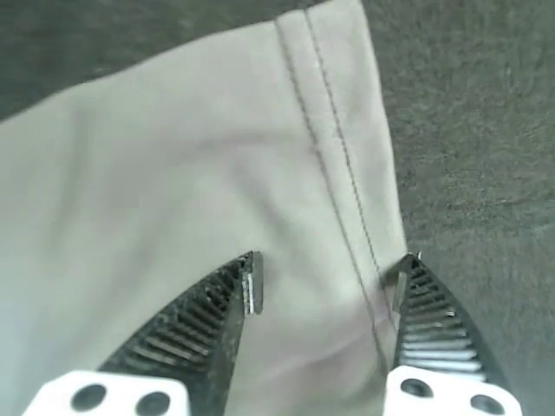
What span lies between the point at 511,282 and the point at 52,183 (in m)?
0.17

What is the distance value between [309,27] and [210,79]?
0.105 ft

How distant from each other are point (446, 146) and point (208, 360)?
0.10m

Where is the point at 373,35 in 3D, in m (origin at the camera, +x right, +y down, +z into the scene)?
(0.029, -0.049, 0.116)

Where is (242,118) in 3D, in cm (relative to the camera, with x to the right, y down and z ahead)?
(-0.9, -2.6, 12.1)

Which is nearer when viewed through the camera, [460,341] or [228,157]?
[460,341]

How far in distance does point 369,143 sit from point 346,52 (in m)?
0.03

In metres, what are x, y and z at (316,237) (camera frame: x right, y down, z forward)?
(0.014, 0.012, 0.128)

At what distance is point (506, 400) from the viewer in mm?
74

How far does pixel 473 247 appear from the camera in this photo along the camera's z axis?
13.9cm

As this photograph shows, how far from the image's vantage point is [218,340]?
0.307 ft

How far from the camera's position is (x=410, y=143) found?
126 mm

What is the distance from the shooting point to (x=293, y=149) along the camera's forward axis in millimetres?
122

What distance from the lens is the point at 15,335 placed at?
153mm

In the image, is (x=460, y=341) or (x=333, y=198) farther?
(x=333, y=198)

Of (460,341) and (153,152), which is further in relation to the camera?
(153,152)

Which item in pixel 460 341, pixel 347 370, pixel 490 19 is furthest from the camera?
pixel 347 370

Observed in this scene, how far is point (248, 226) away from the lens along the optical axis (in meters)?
0.13

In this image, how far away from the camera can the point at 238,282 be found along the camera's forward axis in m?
0.12

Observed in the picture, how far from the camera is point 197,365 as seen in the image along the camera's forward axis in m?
0.09

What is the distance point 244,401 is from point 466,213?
0.339ft

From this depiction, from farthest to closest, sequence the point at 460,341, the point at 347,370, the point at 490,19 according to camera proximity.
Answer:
the point at 347,370
the point at 490,19
the point at 460,341

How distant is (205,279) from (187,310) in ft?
0.04
